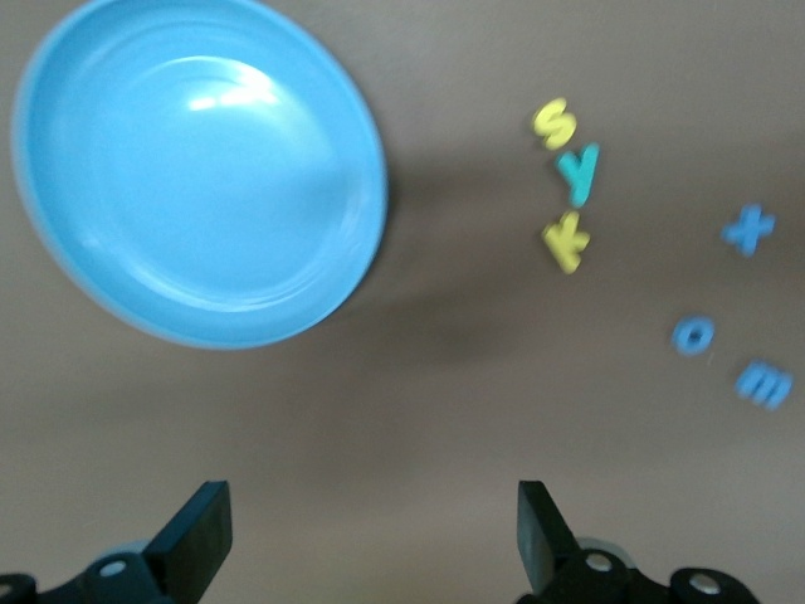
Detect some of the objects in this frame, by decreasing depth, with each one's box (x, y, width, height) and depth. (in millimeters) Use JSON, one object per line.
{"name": "blue letter o", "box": [672, 316, 42, 40], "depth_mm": 345}
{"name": "blue plus sign", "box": [722, 204, 54, 53], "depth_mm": 310}
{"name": "blue plate", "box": [13, 0, 373, 349], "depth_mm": 285}

